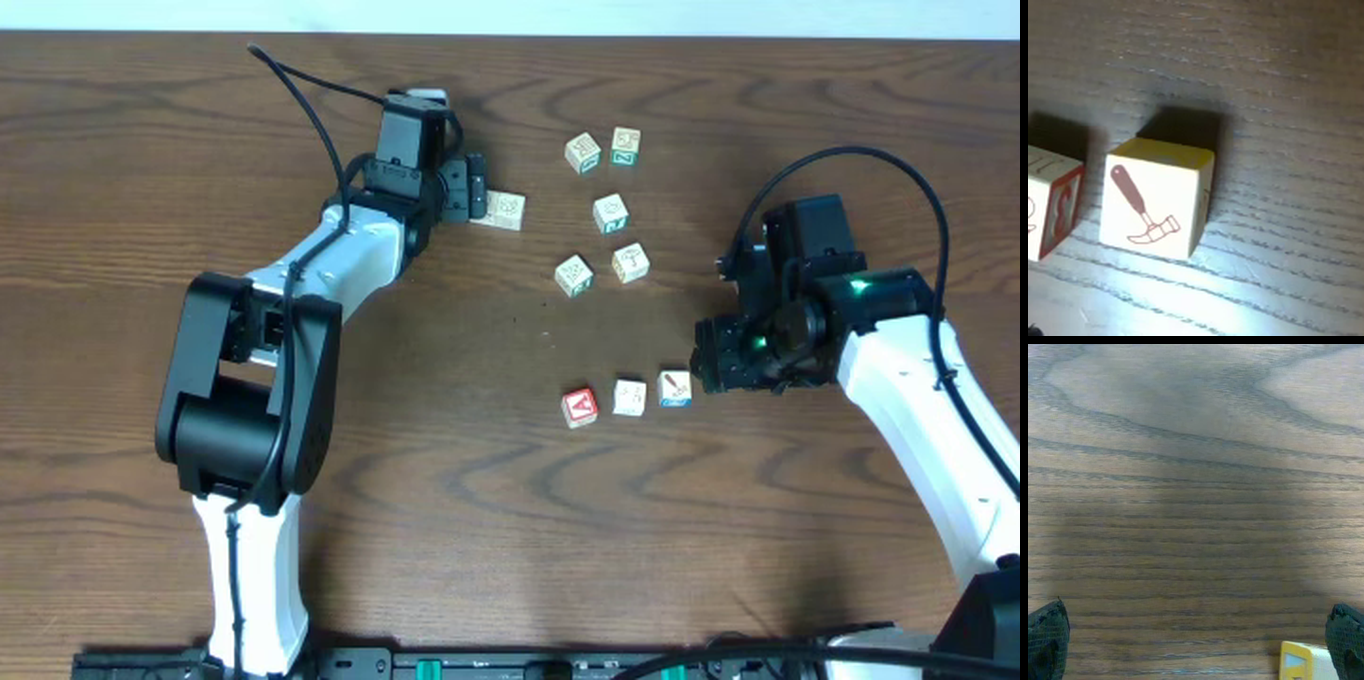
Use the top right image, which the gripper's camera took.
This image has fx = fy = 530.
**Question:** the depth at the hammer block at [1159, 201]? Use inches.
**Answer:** 6.4

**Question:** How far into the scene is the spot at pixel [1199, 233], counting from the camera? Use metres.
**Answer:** 0.180

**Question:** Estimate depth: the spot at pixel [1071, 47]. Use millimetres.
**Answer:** 187

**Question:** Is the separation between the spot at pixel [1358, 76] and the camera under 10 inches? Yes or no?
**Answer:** Yes.

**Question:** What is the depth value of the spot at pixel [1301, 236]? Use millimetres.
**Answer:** 187

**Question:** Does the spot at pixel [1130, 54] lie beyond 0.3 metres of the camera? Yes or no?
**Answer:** No.

